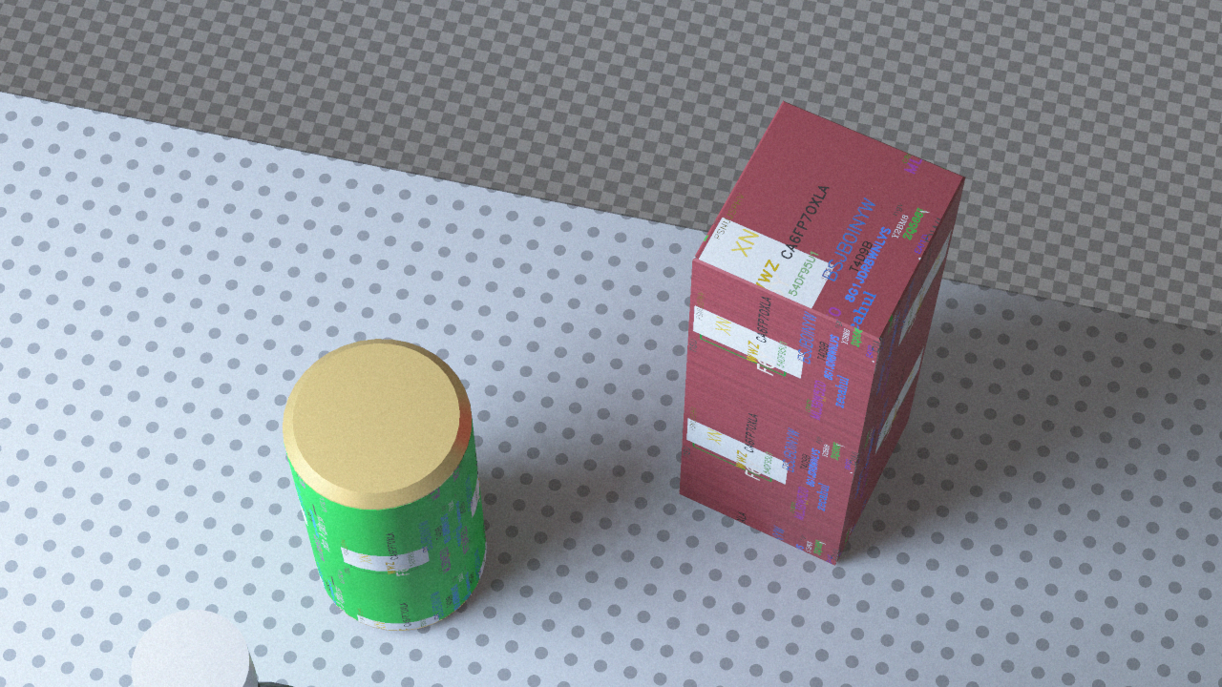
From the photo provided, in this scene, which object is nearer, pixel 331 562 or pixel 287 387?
pixel 331 562

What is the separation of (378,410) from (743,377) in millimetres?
128

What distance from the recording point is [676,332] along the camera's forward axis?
102.4 centimetres

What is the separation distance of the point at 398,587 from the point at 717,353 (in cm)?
15.1

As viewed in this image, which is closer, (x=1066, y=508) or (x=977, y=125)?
(x=1066, y=508)

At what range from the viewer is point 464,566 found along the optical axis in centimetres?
93.7

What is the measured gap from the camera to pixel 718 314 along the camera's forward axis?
848mm

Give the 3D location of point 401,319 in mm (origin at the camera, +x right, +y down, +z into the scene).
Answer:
(-86, -10, 1027)

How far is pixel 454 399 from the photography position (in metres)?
0.873

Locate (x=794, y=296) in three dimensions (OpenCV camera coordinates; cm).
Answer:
(6.0, -1.5, 81.8)

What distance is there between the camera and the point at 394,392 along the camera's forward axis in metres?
0.874

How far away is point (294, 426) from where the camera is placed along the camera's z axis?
34.18 inches

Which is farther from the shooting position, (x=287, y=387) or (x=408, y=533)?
(x=287, y=387)

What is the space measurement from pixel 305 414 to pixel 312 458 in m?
0.017

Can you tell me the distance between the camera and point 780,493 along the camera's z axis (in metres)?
0.943

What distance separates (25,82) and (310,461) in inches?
46.52

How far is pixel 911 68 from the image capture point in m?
1.968
